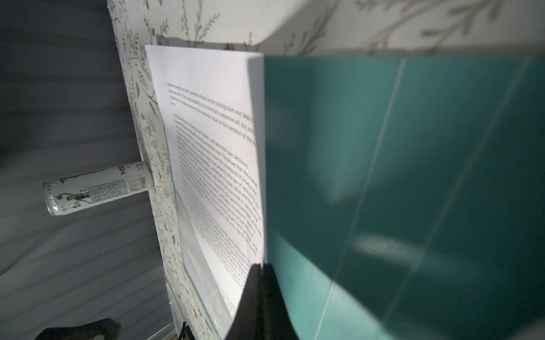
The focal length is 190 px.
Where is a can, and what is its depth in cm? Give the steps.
Position in the image: (76, 193)
Edges: (93, 171), (102, 203)
Size in pixels = √((102 − 93)² + (203 − 171)²) = 33 px
Actual size ≈ 5.4 cm
Distance from the camera = focal length × actual size ÷ size in pixels = 190 × 5.4 ÷ 33 = 31.1 cm
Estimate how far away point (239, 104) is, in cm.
10.5
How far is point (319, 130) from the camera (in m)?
0.072
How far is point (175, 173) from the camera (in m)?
0.242
